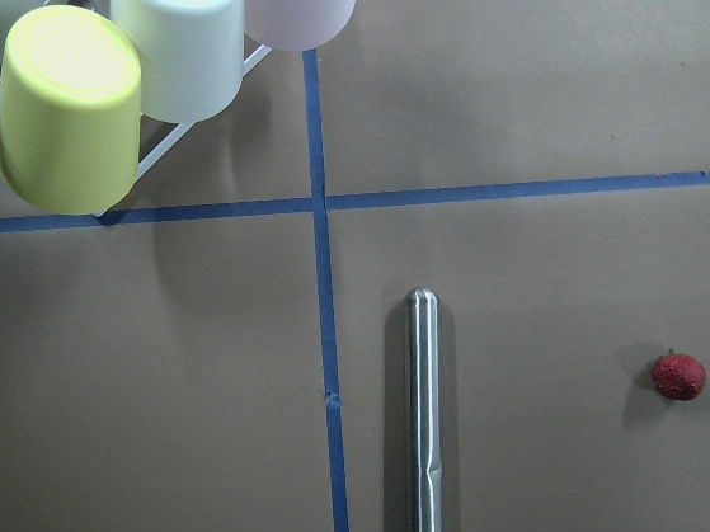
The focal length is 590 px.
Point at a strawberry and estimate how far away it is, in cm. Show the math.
Location: (680, 375)
Edge pixels: (671, 399), (686, 354)
Span in the image = sqrt((686 - 671)^2 + (399 - 354)^2) = 47 px
True span: about 3.0 cm
Distance = focal length * true span / span in the image = 590 * 3.0 / 47 = 37.7 cm
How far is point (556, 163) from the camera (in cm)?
40.6
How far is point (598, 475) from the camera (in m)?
0.40
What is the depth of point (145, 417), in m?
0.40
